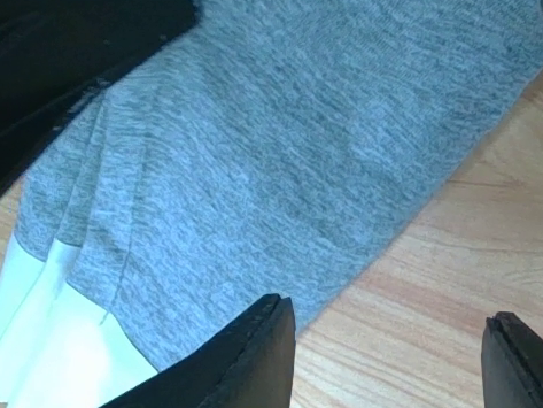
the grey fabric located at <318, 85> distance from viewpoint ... 16 centimetres.
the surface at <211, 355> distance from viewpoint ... 11 centimetres.
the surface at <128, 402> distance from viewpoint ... 10 centimetres.
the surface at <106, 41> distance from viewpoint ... 15 centimetres.
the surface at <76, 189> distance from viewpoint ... 22 centimetres.
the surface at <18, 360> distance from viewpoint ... 26 centimetres.
